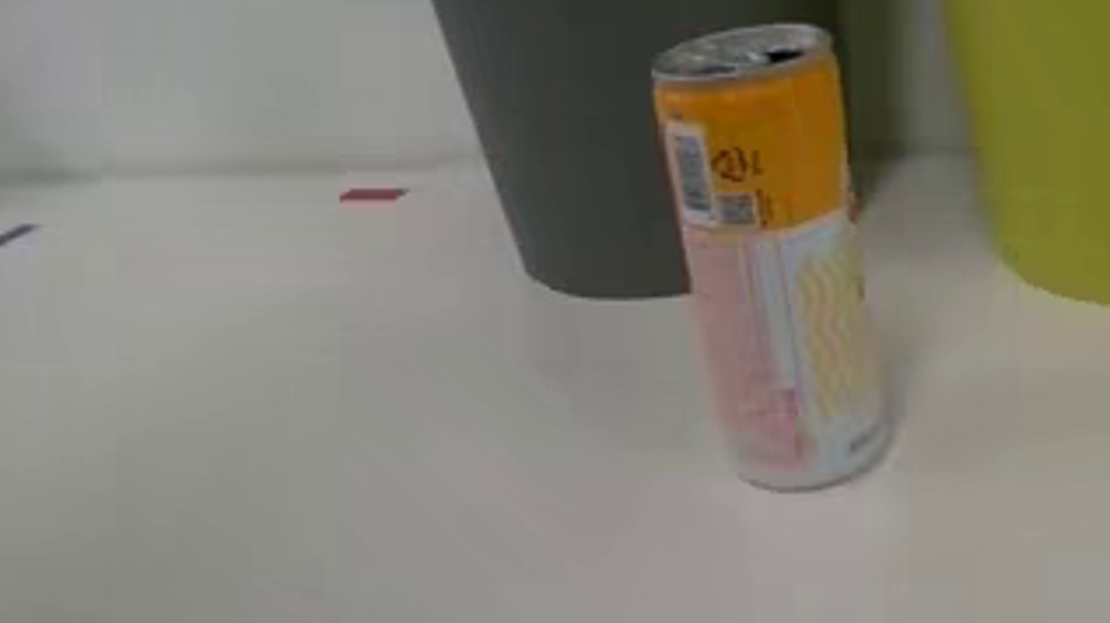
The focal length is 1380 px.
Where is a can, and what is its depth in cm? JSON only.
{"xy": [772, 260], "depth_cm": 38.8}
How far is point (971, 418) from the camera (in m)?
0.45
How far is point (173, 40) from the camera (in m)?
0.84
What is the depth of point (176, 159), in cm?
89.2
